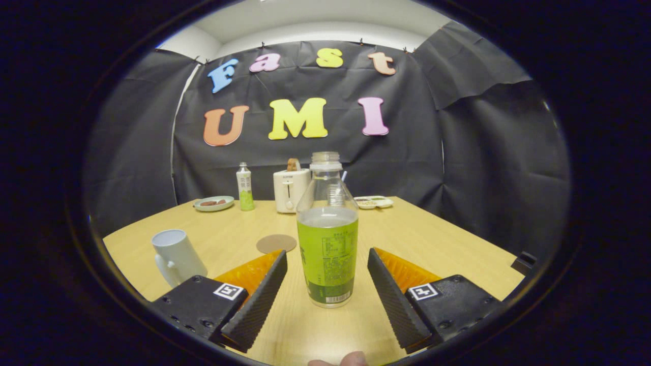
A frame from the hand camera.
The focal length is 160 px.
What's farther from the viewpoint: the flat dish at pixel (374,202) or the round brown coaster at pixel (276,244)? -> The flat dish.
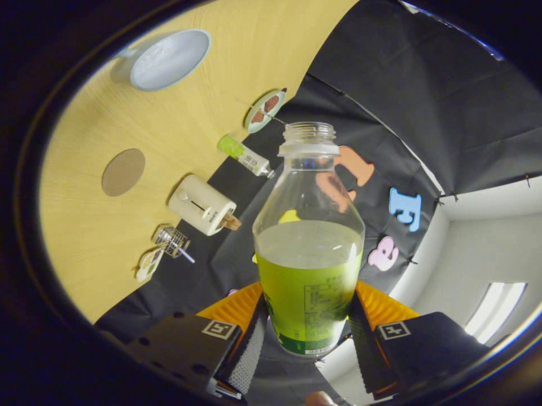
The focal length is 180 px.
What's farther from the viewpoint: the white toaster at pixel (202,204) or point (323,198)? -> The white toaster at pixel (202,204).
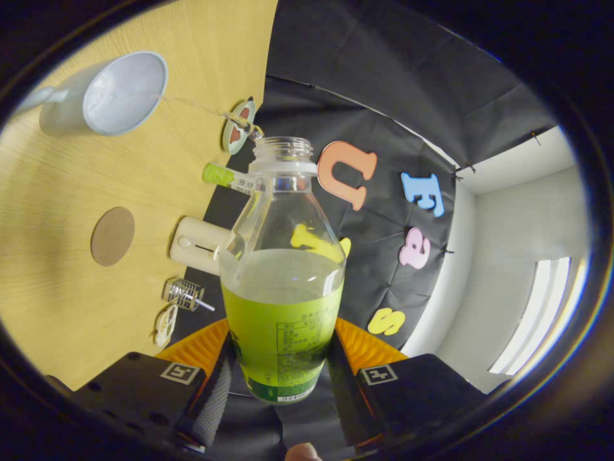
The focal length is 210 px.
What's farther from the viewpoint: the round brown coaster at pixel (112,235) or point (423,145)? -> Point (423,145).
